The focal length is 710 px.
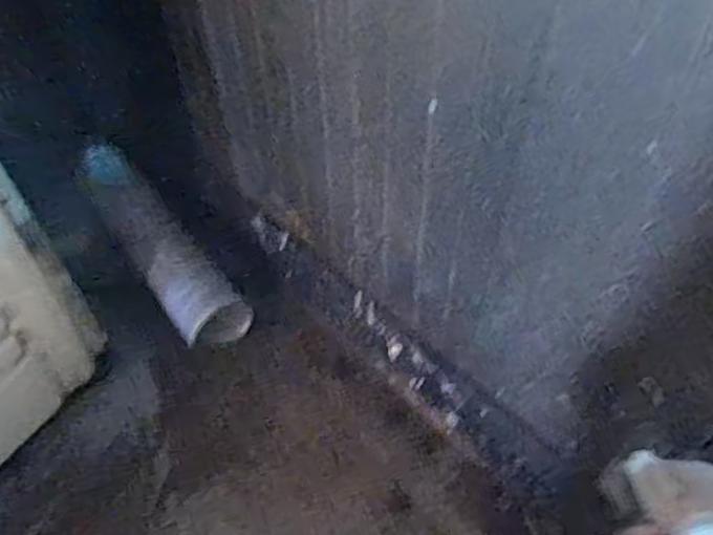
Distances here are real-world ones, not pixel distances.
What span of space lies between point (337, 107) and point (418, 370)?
0.814 ft

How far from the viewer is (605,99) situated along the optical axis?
311 mm

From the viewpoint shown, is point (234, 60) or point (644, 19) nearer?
point (644, 19)

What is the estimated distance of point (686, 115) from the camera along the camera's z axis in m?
0.28

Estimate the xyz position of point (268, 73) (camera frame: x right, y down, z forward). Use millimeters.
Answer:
(-65, -143, 525)

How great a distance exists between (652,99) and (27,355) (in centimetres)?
50.6

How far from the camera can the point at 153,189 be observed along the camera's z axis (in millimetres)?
760

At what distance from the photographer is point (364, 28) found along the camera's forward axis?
409 mm

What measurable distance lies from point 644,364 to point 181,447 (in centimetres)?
43.3

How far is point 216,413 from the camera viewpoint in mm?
671

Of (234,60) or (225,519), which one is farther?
(225,519)

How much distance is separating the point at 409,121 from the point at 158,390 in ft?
1.27

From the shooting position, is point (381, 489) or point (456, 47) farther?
point (381, 489)

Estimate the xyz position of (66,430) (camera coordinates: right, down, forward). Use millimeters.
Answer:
(-268, 151, 655)

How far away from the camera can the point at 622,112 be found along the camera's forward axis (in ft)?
1.01

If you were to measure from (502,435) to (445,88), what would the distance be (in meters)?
0.31

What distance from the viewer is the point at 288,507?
24.61 inches

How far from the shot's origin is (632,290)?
36.2 centimetres

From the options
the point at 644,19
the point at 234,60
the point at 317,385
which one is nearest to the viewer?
the point at 644,19

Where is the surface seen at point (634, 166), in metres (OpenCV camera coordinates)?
(0.125, -0.045, 0.317)

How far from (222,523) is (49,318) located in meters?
0.23

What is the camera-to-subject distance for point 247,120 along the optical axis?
59.7cm

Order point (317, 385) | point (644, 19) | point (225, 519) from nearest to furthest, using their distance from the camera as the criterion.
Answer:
point (644, 19)
point (225, 519)
point (317, 385)
